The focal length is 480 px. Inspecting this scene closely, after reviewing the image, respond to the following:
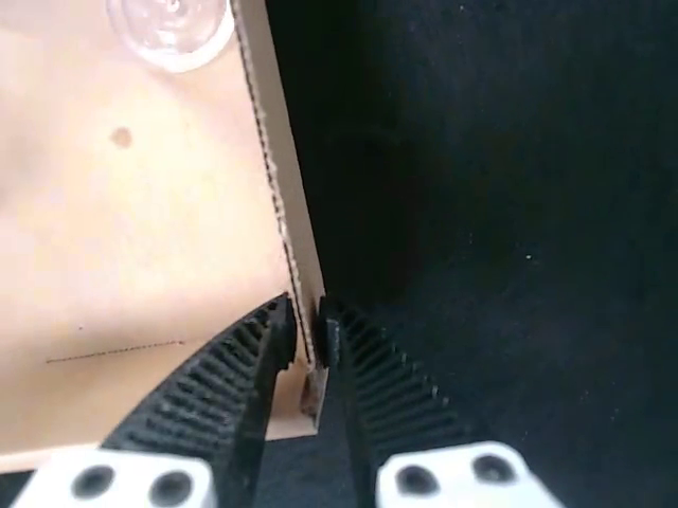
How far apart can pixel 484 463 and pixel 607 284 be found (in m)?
0.090

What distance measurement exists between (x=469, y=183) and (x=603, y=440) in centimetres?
9.6

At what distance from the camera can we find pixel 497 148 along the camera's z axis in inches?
5.43

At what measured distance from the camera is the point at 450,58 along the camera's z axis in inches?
5.26

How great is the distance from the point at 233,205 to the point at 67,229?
5.4 cm

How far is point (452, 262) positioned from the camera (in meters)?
0.147

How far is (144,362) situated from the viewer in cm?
15.1

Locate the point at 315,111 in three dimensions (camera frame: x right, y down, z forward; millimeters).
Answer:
(-5, -40, 141)

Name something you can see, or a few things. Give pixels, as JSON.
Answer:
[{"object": "box", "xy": [272, 160]}]

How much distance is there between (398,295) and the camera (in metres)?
0.152

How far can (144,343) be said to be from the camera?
0.520 ft

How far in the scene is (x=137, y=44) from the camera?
138mm

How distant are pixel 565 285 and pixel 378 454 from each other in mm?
92

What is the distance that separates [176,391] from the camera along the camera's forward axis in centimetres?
9.6

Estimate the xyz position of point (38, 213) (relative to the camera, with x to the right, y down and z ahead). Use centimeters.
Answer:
(-9.2, -1.1, 15.1)
